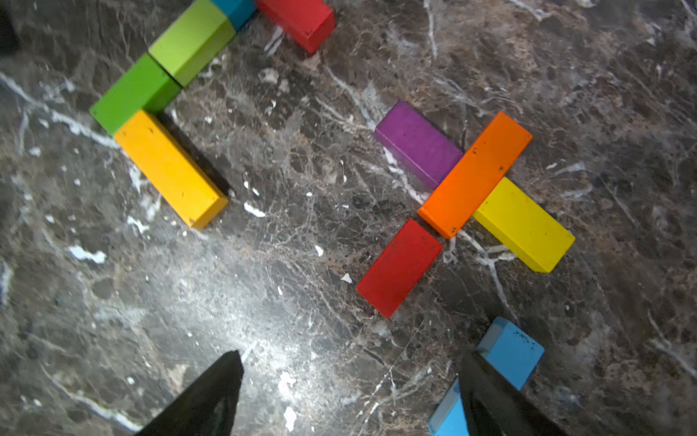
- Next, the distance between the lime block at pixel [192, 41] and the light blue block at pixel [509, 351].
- Close to 30.6 centimetres.
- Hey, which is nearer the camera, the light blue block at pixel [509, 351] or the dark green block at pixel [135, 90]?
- The light blue block is closer to the camera.
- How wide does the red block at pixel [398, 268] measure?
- I'd put it at 3.0 centimetres.
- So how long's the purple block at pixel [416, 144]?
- Around 5.9 centimetres long.
